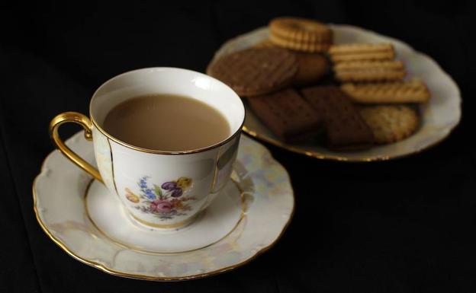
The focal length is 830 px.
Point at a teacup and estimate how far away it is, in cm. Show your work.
Position in the image: (158, 166)
Edge pixels: (54, 117), (231, 170)
Size in pixels = sqrt((231 - 54)**2 + (170 - 117)**2) = 185 px
Actual size ~ 10.0 cm
Distance = focal length * actual size / size in pixels = 830 * 10.0 / 185 = 44.9 cm
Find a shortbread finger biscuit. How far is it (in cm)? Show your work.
Position in the image: (387, 92)
Edge pixels: (342, 90), (429, 92)
Size in pixels = sqrt((429 - 342)**2 + (92 - 90)**2) = 87 px
Actual size ~ 6.1 cm
Distance = focal length * actual size / size in pixels = 830 * 6.1 / 87 = 58.2 cm
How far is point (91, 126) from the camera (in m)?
0.45
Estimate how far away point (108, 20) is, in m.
0.66
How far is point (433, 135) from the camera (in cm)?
55.0
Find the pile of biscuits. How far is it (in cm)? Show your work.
Position in the image: (324, 86)
Edge pixels: (216, 60), (417, 113)
Size in pixels = sqrt((417 - 216)**2 + (113 - 60)**2) = 208 px
Actual size ~ 14.5 cm
Distance = focal length * actual size / size in pixels = 830 * 14.5 / 208 = 57.9 cm
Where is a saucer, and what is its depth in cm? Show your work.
Position in the image: (161, 248)
Edge pixels: (37, 218), (289, 218)
Size in pixels = 289 - 37 = 252 px
Actual size ~ 13.9 cm
Distance = focal length * actual size / size in pixels = 830 * 13.9 / 252 = 45.8 cm
